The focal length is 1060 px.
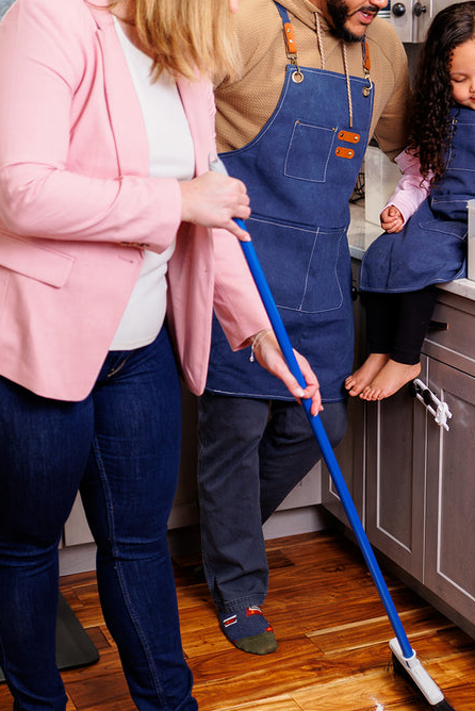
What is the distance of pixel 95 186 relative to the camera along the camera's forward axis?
4.70 feet

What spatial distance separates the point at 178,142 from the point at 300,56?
2.12ft

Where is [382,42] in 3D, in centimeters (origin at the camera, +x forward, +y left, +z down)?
(229, -32, -68)

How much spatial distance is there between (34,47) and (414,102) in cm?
110

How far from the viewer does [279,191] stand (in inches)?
85.2

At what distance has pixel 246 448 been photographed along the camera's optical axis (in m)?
2.34

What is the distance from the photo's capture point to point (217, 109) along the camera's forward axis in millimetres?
2165

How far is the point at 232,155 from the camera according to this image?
2.16 meters

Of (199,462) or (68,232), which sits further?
(199,462)

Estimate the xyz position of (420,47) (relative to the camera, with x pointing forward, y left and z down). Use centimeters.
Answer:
(297, -52, -87)

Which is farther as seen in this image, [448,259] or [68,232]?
[448,259]

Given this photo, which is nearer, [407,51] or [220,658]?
[220,658]

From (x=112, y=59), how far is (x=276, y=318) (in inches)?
19.8

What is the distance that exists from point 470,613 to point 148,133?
1.26 metres

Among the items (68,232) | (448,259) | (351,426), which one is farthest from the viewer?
(351,426)

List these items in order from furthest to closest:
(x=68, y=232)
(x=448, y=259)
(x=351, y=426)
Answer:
(x=351, y=426)
(x=448, y=259)
(x=68, y=232)

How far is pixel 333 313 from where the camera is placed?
230cm

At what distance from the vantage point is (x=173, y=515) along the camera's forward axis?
8.92 feet

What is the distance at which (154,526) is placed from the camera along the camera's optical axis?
180 centimetres

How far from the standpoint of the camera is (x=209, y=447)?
7.80 ft

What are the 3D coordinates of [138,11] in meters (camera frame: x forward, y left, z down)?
(1.46, 0.14, -0.48)

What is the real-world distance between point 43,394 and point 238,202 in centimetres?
39

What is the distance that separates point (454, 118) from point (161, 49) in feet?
3.11
